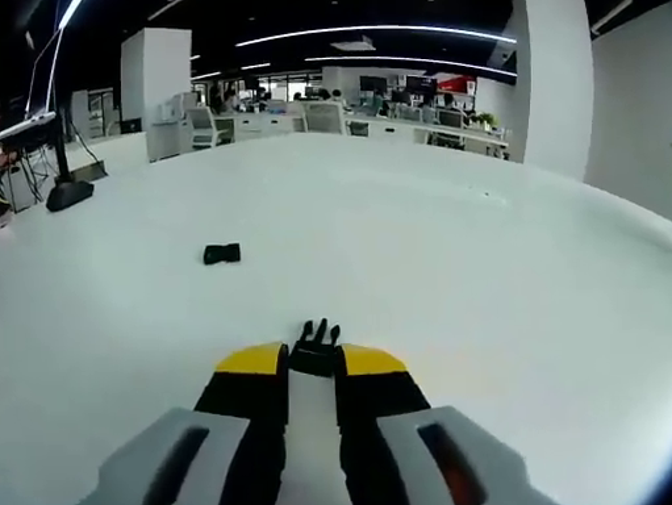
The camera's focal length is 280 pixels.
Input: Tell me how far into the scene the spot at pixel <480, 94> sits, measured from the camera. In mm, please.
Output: 4016 mm
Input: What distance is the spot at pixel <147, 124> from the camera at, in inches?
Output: 135 in
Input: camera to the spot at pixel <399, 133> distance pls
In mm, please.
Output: 2279 mm
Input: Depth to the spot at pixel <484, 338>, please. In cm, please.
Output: 15 cm
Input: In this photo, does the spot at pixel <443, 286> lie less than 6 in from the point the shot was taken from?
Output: no
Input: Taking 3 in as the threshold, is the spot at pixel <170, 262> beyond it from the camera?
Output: yes
